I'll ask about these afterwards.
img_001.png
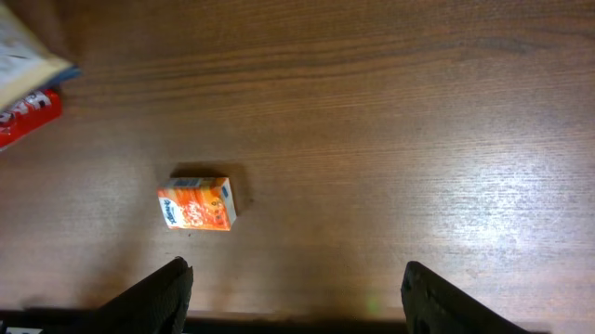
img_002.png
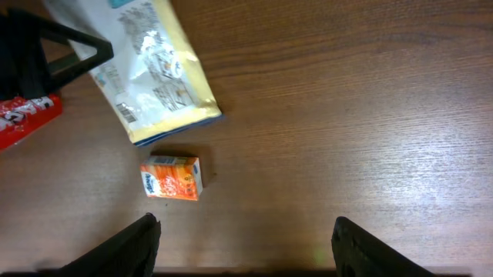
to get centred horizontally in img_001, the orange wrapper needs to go right.
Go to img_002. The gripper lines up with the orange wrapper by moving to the left.
